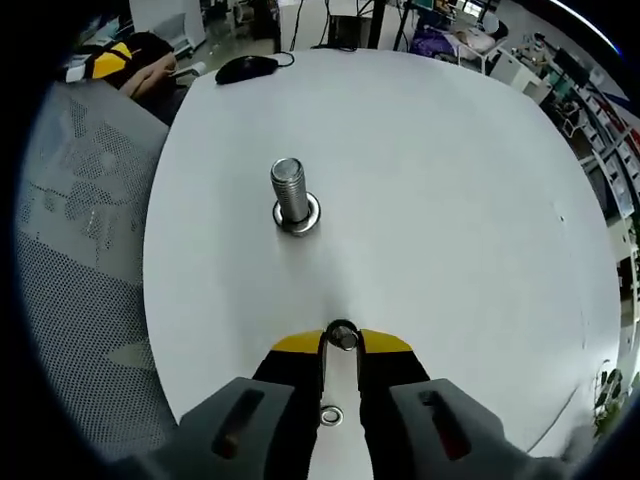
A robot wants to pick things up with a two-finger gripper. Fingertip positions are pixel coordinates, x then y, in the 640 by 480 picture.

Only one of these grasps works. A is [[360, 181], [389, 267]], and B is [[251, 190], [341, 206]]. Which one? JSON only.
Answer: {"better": "B", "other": "misses"}

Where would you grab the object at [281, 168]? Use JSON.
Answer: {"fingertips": [[263, 207], [323, 192]]}

